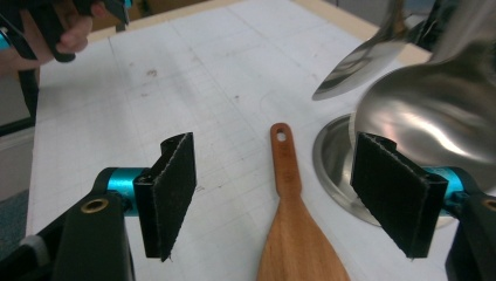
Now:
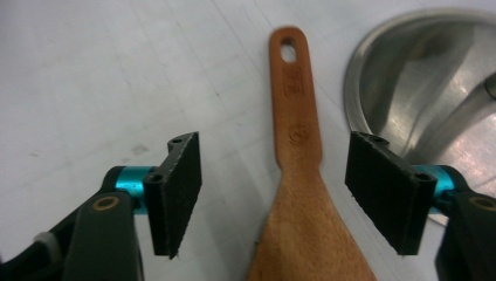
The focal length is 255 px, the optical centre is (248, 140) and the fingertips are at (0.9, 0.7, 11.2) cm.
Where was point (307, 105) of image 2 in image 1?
[292, 162]
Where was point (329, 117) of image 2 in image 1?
[304, 168]
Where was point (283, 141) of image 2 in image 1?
[280, 180]
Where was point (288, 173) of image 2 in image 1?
[283, 196]
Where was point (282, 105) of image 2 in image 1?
[278, 163]
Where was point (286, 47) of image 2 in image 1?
[280, 133]
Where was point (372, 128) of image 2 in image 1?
[333, 180]
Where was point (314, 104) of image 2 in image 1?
[296, 162]
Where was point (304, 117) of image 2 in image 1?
[291, 168]
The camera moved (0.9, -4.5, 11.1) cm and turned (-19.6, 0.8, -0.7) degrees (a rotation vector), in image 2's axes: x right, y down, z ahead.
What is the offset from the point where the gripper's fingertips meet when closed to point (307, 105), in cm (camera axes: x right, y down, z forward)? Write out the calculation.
In image 1: (292, 162)
Lens distortion: small
Without the rotation = (292, 162) rotated by (19.6, -0.8, 0.7) degrees = (290, 74)
Shift in y = 74 - 105 = -31 px
Pixels from centre = 74 - 140 = -66 px
Depth = (focal length × move down - pixels from centre × move ahead) / shift = (255 × (-4.5) - (-66) × 11.1) / (-31) = (-1147.5 - (-732.6)) / (-31) = -414.9 / (-31) = 13.4 cm
Right of the camera = (x - centre x) × depth / focal length = (307 - 248) × 13.4 / 255 = 3.1 cm
Down from the camera = (y - centre y) × depth / focal length = (105 - 140) × 13.4 / 255 = -1.8 cm
From the fingertips = (right, down, depth) - fingertips = (3.1, -1.8, 13.4) - (0.9, 0.7, 11.2) = (2.2, -2.5, 2.2) cm
Between the fingers? no
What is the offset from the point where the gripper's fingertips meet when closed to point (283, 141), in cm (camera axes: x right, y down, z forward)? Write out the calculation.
In image 1: (280, 180)
Lens distortion: small
Without the rotation = (280, 180) rotated by (19.6, -0.8, 0.7) degrees = (277, 92)
Shift in y = 92 - 141 = -49 px
Pixels from centre = 92 - 140 = -48 px
Depth = (focal length × move down - pixels from centre × move ahead) / shift = (255 × (-4.5) - (-48) × 11.1) / (-49) = (-1147.5 - (-532.8)) / (-49) = -614.7 / (-49) = 12.5 cm
Right of the camera = (x - centre x) × depth / focal length = (283 - 248) × 12.5 / 255 = 1.7 cm
Down from the camera = (y - centre y) × depth / focal length = (141 - 140) × 12.5 / 255 = 0.0 cm
From the fingertips = (right, down, depth) - fingertips = (1.7, 0.0, 12.5) - (0.9, 0.7, 11.2) = (0.8, -0.7, 1.3) cm
Between the fingers? maybe
